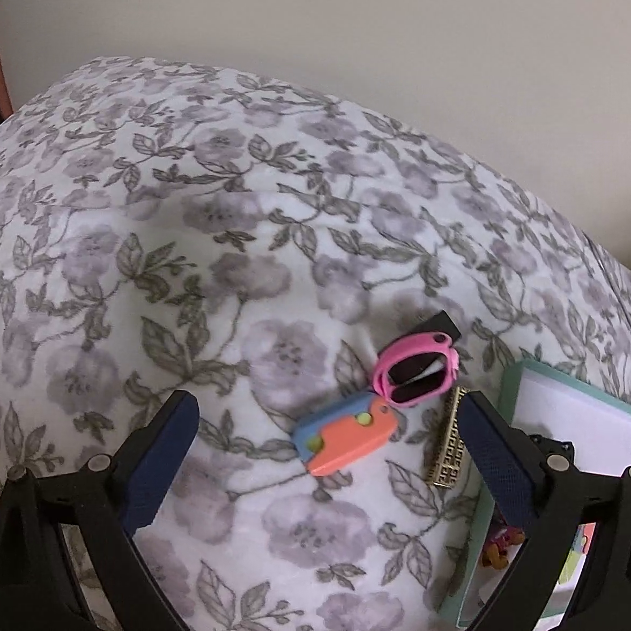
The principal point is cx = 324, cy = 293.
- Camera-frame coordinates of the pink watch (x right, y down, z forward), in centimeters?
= (7.3, 5.6, 21.2)
